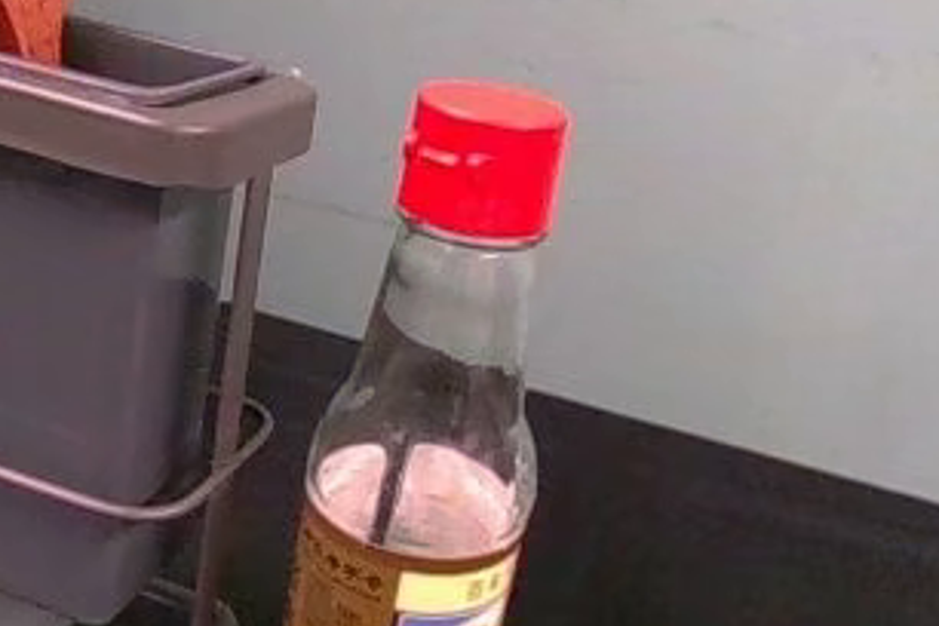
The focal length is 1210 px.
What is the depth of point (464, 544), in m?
0.23
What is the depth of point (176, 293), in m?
0.24
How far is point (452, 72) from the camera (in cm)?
79.0
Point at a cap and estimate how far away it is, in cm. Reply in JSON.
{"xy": [486, 142], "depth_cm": 21.0}
